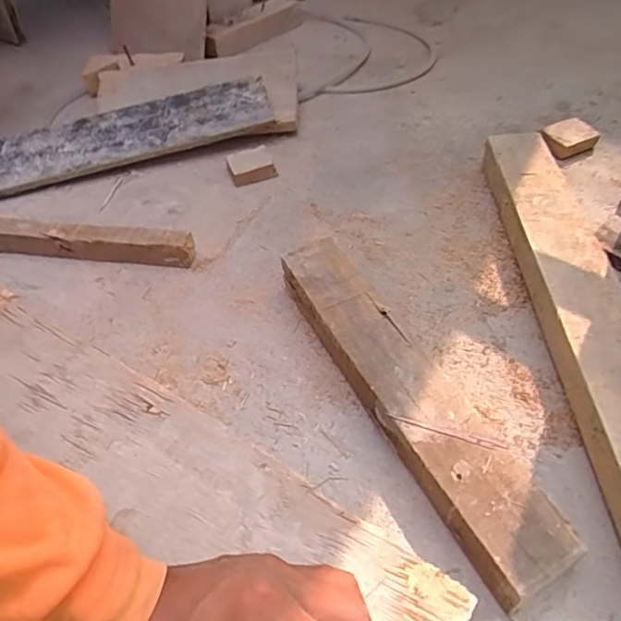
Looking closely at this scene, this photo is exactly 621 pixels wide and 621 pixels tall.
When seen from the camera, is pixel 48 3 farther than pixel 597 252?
Yes

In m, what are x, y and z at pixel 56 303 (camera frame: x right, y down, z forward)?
(-0.247, -0.007, 0.521)

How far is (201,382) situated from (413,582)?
22.4cm

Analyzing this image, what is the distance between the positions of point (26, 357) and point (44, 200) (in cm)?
29.0

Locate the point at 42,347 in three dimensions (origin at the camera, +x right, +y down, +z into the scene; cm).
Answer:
(-22.0, 3.0, 43.8)

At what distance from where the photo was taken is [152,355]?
47.0 cm

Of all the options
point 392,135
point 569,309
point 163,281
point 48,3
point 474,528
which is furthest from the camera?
point 48,3

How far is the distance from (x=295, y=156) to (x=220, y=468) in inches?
16.33

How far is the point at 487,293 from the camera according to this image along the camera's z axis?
1.600ft

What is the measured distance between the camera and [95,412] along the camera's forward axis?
397 millimetres

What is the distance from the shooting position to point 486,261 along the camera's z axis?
20.30 inches

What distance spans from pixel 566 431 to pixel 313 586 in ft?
0.76

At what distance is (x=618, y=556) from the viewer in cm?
33.7

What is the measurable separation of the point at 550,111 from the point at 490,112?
73mm

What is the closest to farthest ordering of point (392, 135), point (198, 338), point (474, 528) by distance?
point (474, 528)
point (198, 338)
point (392, 135)

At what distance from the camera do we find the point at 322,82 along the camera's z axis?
0.77 metres

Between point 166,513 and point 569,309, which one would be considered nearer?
point 166,513

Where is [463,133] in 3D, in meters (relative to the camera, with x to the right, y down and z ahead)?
(0.189, -0.219, 0.661)

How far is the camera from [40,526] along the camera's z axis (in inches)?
9.39

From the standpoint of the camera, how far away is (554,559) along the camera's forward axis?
0.30m

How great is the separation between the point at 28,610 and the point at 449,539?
0.811 feet

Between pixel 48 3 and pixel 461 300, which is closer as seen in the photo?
pixel 461 300

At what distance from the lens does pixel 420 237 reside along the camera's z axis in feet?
1.78
